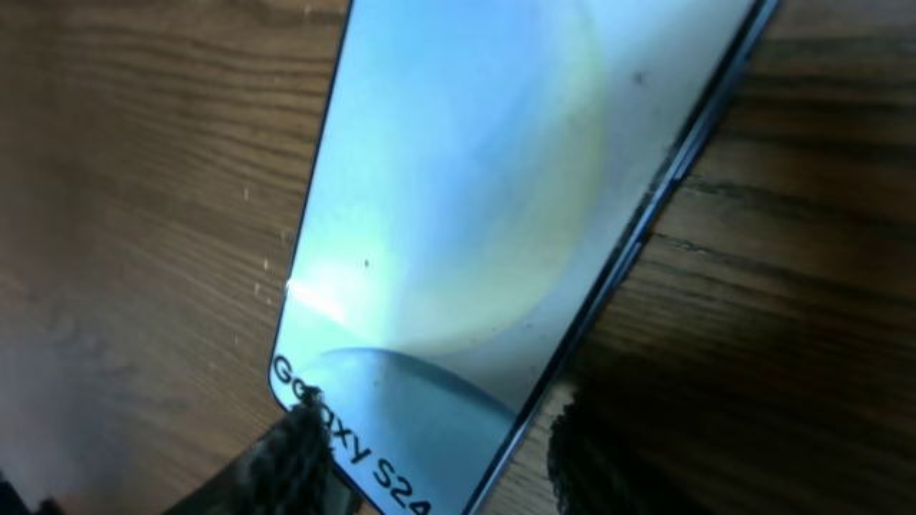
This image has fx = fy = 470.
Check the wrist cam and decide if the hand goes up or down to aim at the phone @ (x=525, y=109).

Up

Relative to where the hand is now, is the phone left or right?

Right

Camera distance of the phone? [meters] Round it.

Roughly 0.08 metres

